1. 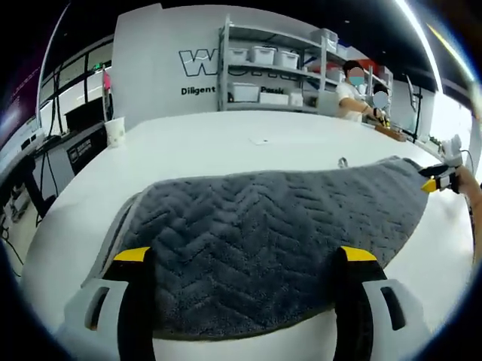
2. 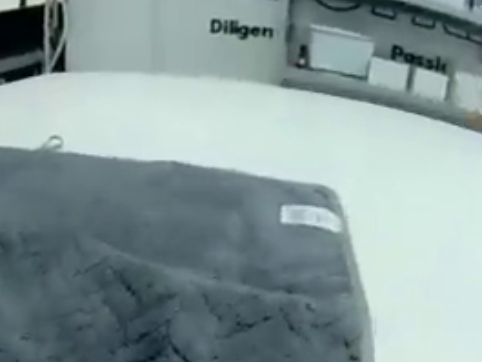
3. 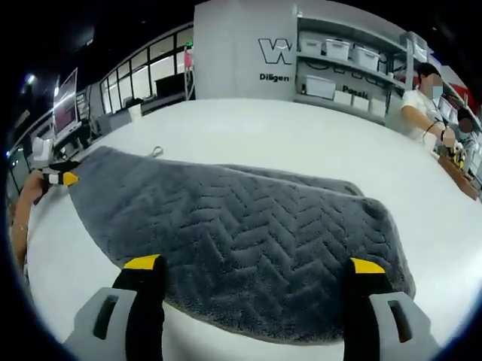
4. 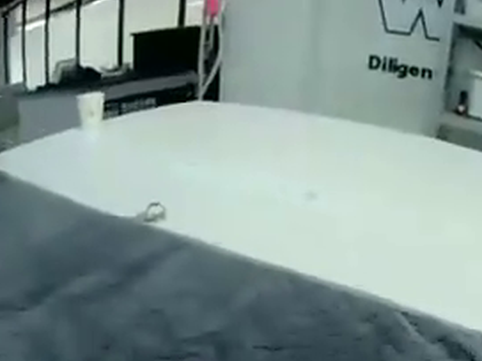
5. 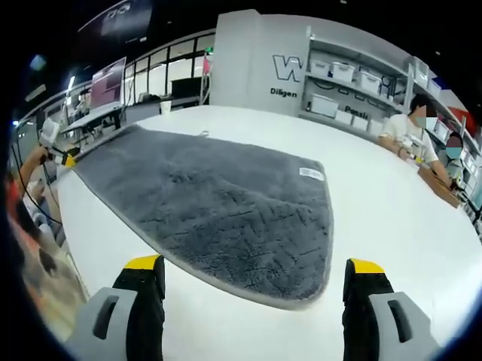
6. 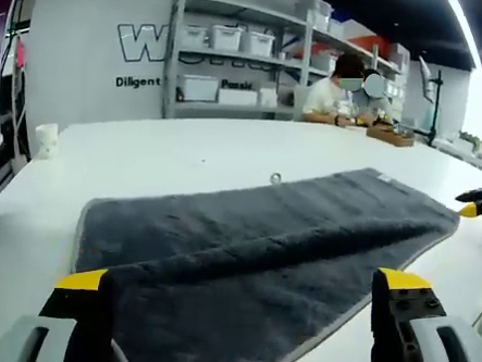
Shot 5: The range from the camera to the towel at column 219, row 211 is 203 millimeters.
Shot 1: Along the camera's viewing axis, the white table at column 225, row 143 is 360 millimeters out.
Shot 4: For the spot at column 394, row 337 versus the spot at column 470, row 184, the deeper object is the spot at column 470, row 184.
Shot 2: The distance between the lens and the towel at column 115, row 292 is 207 millimeters.
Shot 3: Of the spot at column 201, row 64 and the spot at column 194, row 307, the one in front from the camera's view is the spot at column 194, row 307.
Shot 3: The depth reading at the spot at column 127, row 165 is 241 millimeters.
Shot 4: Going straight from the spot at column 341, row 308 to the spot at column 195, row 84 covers 2874 millimeters.
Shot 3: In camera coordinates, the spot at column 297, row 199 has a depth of 167 millimeters.
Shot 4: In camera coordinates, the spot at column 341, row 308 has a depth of 243 millimeters.
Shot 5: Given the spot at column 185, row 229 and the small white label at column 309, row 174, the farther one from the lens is the small white label at column 309, row 174.
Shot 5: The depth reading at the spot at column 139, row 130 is 499 millimeters.
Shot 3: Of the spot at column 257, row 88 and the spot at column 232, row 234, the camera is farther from the spot at column 257, row 88.
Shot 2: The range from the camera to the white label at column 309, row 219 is 333 millimeters.
